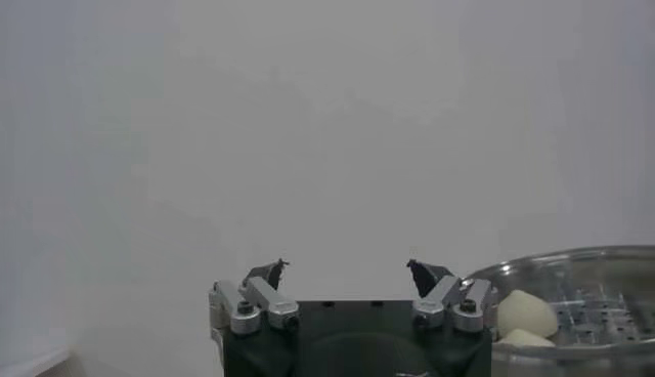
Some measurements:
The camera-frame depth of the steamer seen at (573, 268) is 470 millimetres.
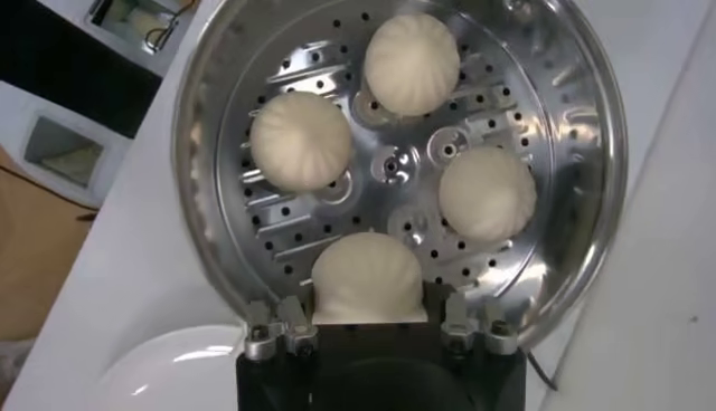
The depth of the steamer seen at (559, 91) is 280 millimetres.
